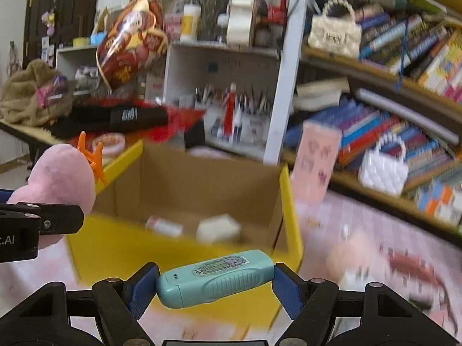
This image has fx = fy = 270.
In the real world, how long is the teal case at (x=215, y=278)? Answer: about 6.1 cm
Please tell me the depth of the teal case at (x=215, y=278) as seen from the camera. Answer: about 12.7 cm
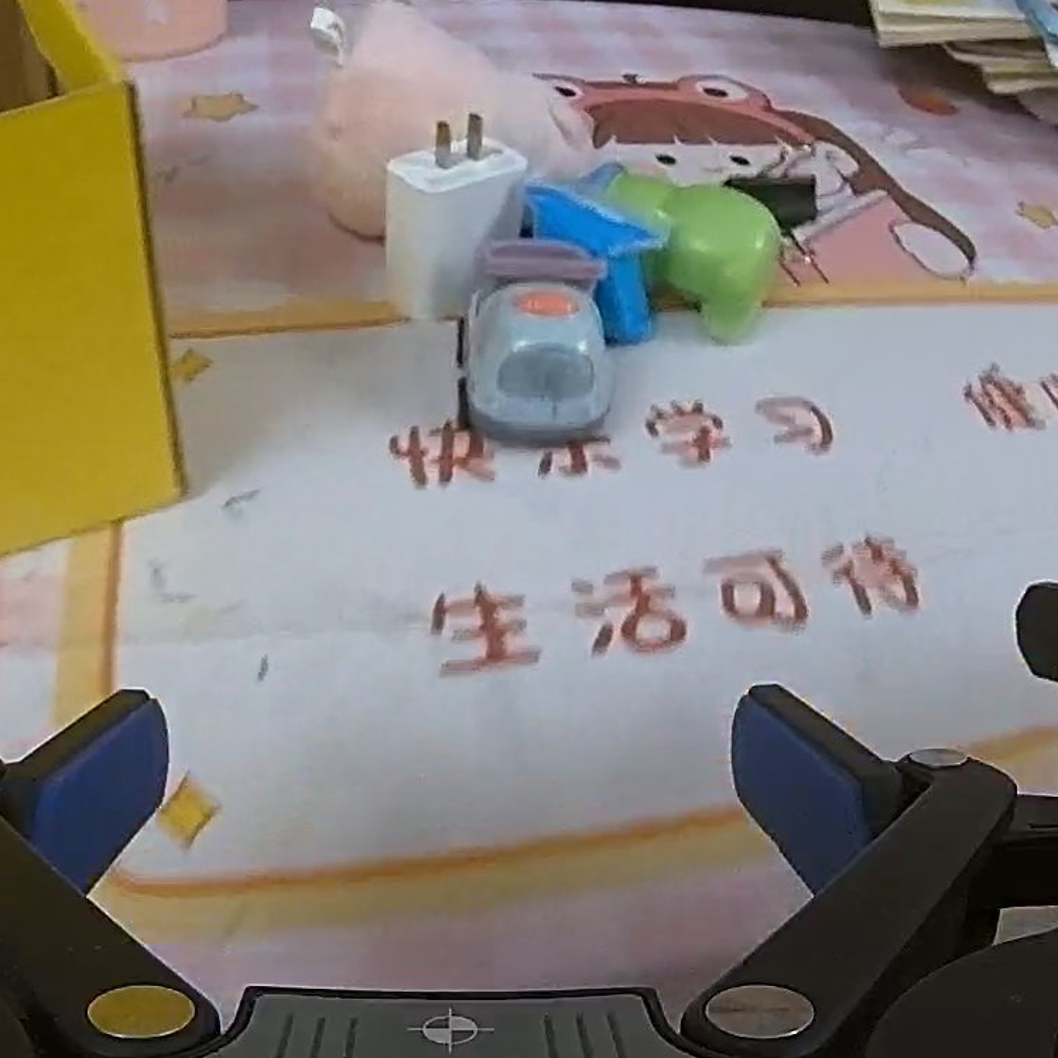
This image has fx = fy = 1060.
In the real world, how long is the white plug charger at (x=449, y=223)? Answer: about 6.3 cm
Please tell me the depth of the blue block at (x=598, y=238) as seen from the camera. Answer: about 32.0 cm
